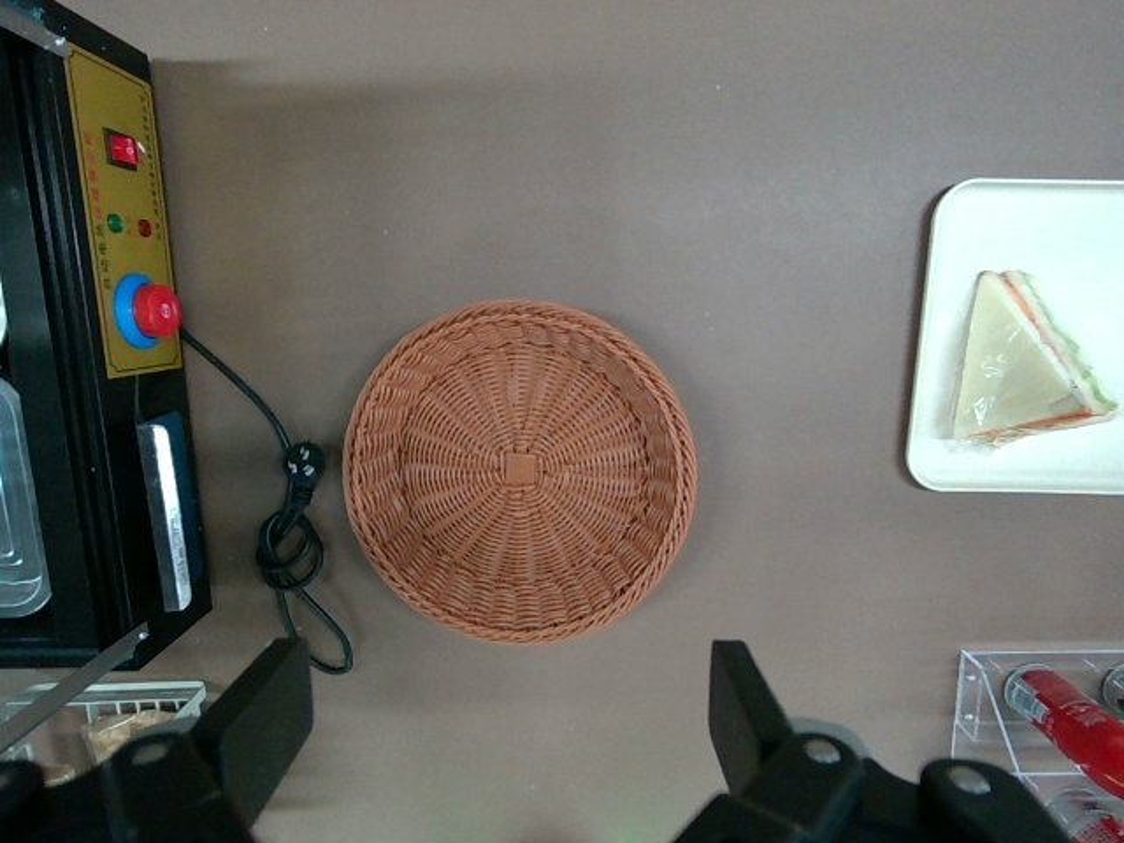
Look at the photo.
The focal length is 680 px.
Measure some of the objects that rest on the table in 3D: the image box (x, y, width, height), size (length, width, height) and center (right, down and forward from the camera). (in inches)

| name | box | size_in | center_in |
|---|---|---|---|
| round wicker basket | [344, 300, 353, 343] | [11.1, 11.1, 2.4] | [-1.4, 1.7, 23.1] |

